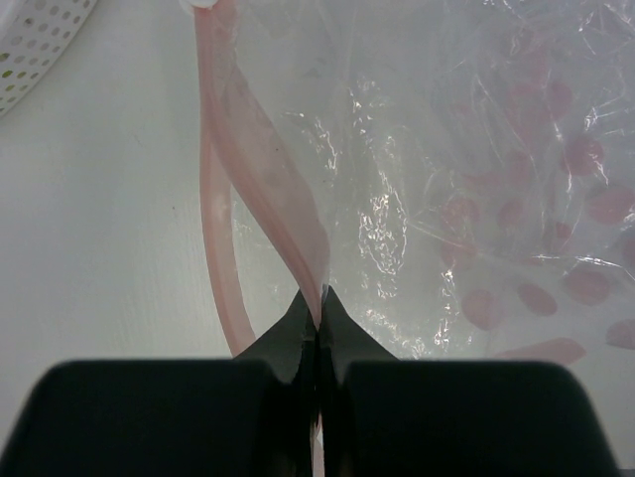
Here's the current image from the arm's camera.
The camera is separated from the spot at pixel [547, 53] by 22.5 centimetres.
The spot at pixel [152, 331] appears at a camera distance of 29.4 centimetres.
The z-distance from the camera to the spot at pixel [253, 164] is 24.3 centimetres.
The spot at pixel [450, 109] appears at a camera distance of 23.3 centimetres.
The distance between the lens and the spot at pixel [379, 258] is 25.4 centimetres.
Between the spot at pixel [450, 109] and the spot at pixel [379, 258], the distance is 10.1 centimetres.
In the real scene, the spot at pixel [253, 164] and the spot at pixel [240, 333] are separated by 12.6 centimetres, point to point.
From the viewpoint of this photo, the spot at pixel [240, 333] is 28.9 centimetres away.
